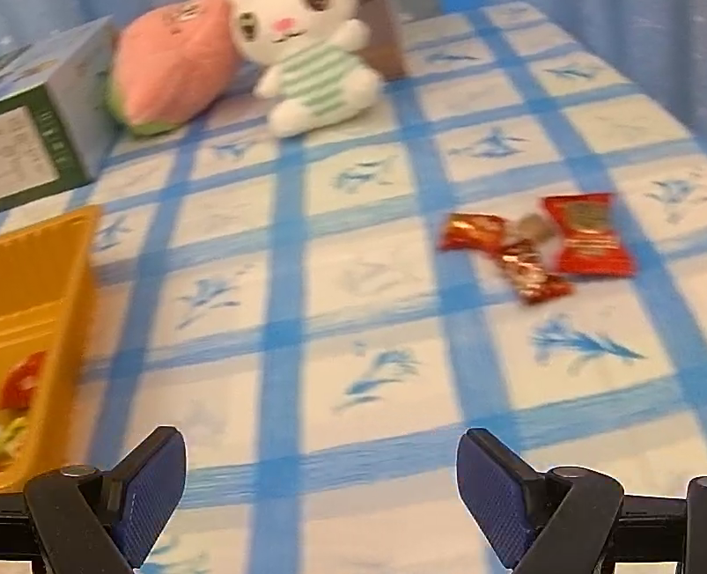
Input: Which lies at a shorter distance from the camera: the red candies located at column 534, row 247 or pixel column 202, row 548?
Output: pixel column 202, row 548
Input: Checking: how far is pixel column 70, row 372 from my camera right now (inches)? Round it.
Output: about 17 in
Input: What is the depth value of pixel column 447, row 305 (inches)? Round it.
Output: about 16 in
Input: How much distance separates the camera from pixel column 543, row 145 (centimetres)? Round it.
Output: about 52 cm
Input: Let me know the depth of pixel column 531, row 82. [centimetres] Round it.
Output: about 62 cm
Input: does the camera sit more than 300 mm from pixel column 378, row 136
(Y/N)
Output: Y
